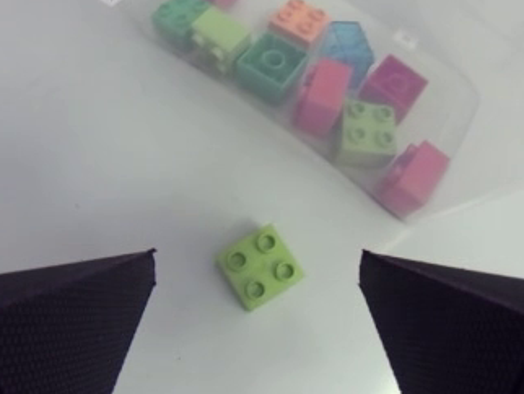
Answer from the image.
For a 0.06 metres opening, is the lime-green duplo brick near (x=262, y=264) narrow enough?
Yep.
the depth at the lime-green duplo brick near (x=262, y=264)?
16.9 centimetres.
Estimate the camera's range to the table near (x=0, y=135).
20.2 centimetres.
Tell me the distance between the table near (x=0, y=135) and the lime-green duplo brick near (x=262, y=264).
18.9 centimetres.
